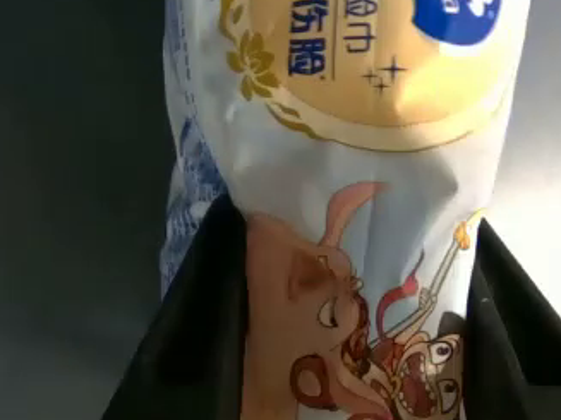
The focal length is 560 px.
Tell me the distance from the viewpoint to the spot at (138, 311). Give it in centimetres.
Maybe 20.8 cm.
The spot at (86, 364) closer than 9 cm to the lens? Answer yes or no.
No.
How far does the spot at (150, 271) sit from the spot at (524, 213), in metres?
Around 0.132 m, point to point.
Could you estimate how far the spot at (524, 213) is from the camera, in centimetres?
I'd say 18.1 cm.
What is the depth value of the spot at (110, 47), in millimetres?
203 mm from the camera.
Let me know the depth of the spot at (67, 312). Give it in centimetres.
Estimated at 21.0 cm.
